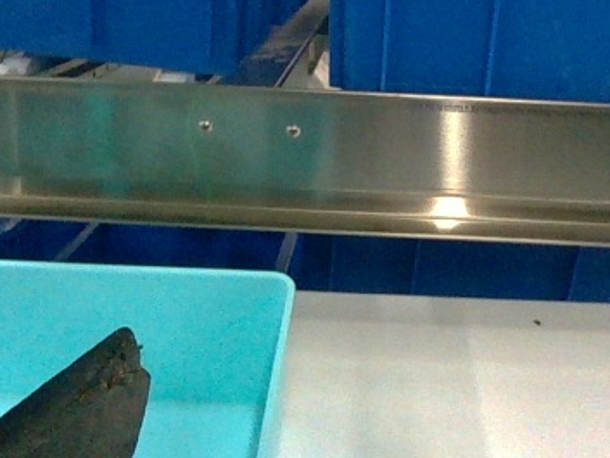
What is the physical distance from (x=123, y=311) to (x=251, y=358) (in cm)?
8.0

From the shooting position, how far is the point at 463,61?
42.4 cm

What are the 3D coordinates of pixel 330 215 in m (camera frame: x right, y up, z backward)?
(0.018, 0.010, -0.470)

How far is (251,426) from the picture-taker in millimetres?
437

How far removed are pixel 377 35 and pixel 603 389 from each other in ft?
0.925

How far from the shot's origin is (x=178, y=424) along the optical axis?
1.438 ft

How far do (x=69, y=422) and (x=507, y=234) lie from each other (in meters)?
0.412

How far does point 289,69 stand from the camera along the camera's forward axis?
524 mm

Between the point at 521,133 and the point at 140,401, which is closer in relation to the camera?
the point at 140,401

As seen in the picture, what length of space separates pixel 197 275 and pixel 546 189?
9.13 inches

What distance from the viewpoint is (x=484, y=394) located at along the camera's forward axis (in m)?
0.458

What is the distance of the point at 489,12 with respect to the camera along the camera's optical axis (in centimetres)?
40.7

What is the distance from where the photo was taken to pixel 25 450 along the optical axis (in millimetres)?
77

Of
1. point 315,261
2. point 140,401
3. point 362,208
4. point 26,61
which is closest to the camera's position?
point 140,401

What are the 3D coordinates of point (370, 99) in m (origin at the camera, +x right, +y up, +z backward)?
(0.042, 0.082, -0.429)

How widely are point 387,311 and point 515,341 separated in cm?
9.7

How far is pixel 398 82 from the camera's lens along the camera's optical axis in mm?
437

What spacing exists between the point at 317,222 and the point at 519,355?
0.571 feet

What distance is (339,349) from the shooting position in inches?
19.55

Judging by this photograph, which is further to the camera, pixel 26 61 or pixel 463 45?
pixel 26 61

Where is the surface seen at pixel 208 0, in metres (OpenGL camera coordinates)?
(-0.078, 0.186, -0.564)

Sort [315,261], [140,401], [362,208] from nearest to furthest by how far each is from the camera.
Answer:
1. [140,401]
2. [362,208]
3. [315,261]
